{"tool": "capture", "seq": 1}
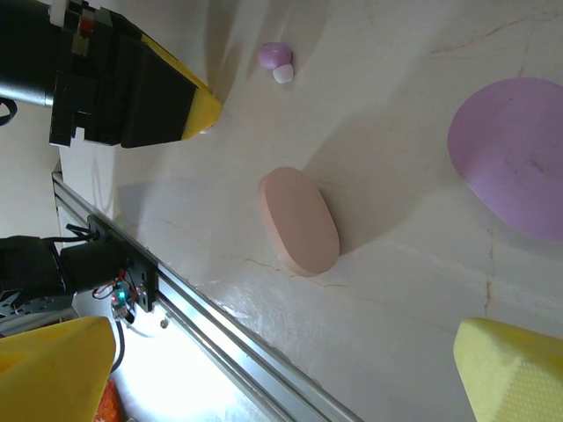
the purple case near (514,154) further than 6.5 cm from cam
Yes
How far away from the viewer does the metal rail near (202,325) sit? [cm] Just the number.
35.2
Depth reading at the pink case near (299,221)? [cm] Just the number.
17.5
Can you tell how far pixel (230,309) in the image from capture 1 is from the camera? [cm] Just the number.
30.7
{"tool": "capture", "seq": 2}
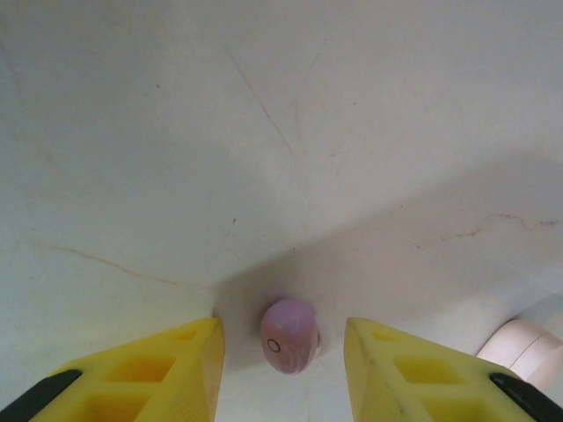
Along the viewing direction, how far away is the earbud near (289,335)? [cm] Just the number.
8.9
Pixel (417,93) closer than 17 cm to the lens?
Yes
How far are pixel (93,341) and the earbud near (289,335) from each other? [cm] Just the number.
4.6
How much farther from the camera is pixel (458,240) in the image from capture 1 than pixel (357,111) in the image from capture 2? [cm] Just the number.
7.4
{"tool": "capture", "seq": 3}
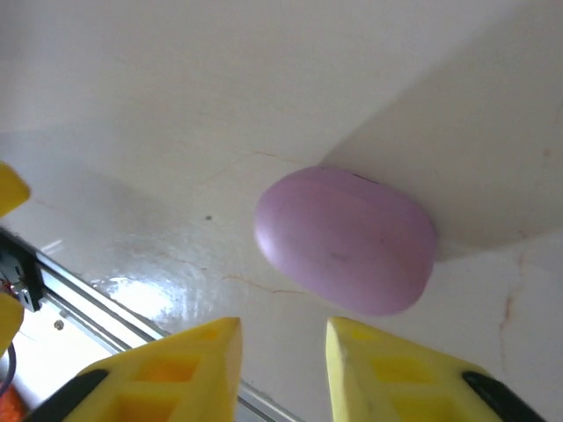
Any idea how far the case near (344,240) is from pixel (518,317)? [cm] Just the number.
6.4
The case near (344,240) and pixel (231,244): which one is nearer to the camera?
case near (344,240)
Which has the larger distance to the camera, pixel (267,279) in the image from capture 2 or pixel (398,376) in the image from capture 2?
pixel (267,279) in the image from capture 2
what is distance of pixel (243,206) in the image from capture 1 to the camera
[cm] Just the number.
26.5
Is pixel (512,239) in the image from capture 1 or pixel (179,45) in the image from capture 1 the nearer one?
pixel (512,239) in the image from capture 1
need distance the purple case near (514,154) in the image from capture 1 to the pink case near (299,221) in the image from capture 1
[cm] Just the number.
9.5
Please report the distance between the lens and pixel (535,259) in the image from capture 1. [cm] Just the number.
13.9
